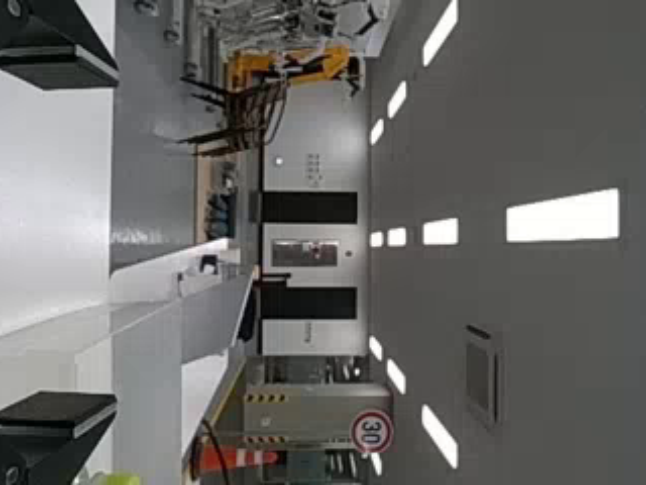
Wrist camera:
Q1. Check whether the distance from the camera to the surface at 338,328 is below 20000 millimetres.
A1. yes

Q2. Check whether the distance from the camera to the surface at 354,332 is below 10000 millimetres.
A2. yes

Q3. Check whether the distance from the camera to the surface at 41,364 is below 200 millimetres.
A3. no

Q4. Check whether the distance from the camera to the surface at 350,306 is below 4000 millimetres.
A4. no

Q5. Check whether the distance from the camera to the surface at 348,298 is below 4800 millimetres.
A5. no

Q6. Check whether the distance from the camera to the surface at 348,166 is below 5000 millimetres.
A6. no

